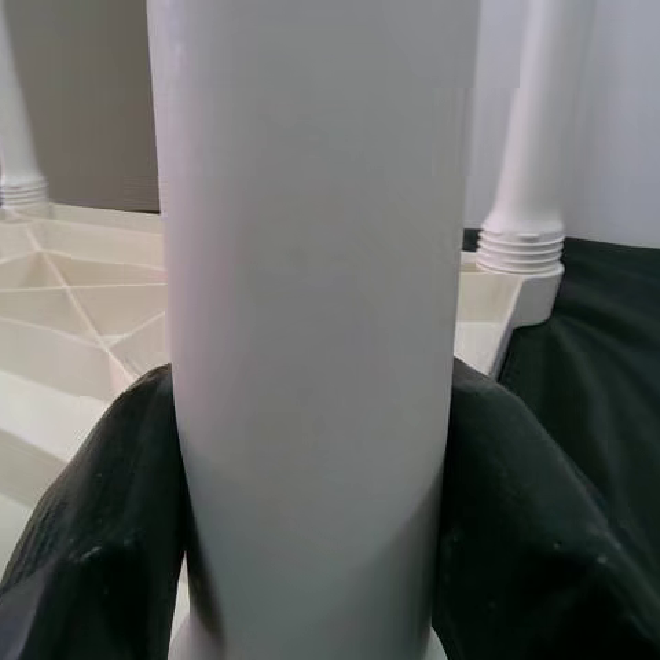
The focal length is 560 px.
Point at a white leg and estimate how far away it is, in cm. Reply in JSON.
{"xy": [312, 116], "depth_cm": 5.6}
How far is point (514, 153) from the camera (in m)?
0.32
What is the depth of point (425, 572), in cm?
7.1
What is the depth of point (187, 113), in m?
0.06
